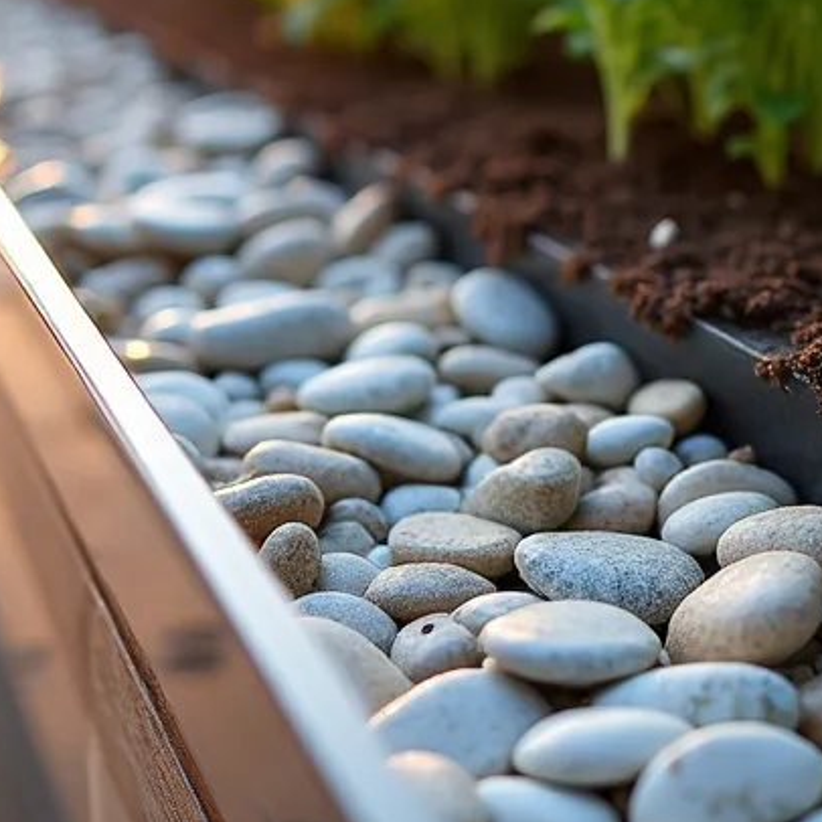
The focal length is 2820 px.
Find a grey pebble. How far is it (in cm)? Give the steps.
Location: (610, 571)
Opposite edges: (517, 555), (697, 586)
Size in the image = sqrt((697 - 517)**2 + (586 - 555)**2) = 183 px
Physical size ~ 5.4 cm
Depth = focal length * physical size / size in the image = 2820 * 5.4 / 183 = 83.2 cm
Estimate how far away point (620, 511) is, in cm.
89.2
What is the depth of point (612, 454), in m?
0.93
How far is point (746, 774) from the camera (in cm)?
69.6
